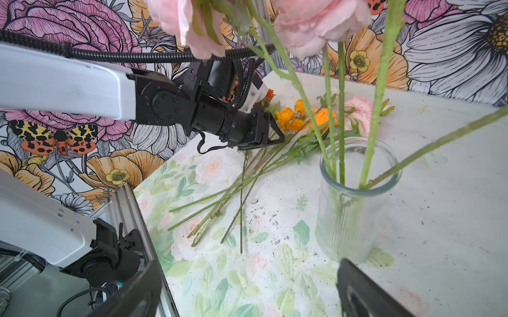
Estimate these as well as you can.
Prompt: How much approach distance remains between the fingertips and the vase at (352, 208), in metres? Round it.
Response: approx. 0.08 m

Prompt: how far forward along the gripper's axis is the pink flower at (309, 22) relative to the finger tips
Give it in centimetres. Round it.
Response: approx. 9 cm

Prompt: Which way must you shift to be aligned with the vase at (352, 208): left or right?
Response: right

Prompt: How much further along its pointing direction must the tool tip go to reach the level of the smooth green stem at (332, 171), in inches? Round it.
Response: approx. 4 in

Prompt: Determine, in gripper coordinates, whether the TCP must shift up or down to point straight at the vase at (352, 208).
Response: down

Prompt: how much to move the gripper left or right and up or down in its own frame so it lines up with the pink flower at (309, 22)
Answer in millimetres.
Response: 43 mm right; 116 mm up

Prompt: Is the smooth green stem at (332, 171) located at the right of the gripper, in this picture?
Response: yes

